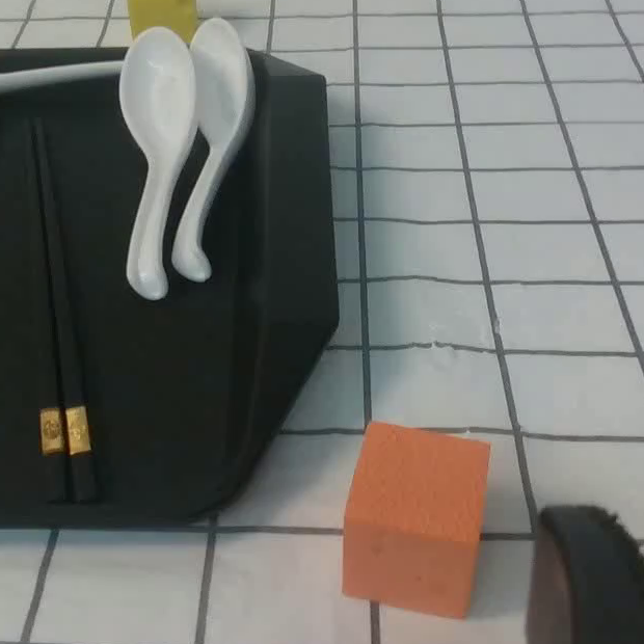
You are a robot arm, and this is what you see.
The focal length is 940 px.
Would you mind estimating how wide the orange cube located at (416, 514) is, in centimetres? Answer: About 3 cm
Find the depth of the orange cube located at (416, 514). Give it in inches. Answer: About 9 in
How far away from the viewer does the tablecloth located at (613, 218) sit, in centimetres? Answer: About 38 cm
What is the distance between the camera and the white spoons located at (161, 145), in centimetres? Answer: About 39 cm
